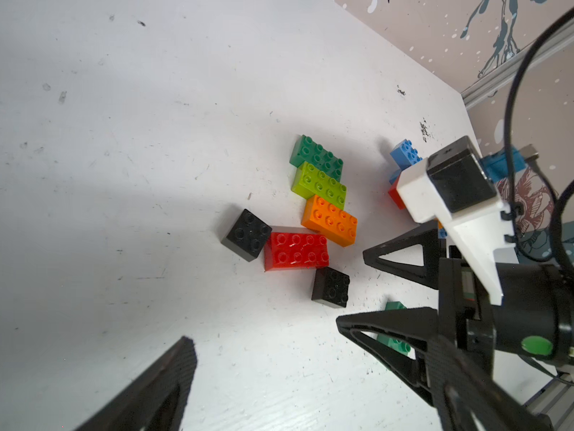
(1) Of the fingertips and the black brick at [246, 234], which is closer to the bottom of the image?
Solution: the fingertips
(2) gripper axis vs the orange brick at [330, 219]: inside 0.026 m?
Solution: no
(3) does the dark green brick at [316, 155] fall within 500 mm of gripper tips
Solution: yes
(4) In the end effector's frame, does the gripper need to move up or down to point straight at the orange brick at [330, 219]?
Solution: down
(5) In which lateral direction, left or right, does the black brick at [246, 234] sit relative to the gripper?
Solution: left
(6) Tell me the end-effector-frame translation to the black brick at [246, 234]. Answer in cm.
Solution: 5.6 cm to the left, then 2.4 cm down, then 11.7 cm forward
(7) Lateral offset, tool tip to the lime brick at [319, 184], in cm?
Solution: 1.1 cm to the right
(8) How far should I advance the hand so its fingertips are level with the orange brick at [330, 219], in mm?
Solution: 172 mm
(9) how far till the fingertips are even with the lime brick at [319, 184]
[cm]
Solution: 19.4 cm
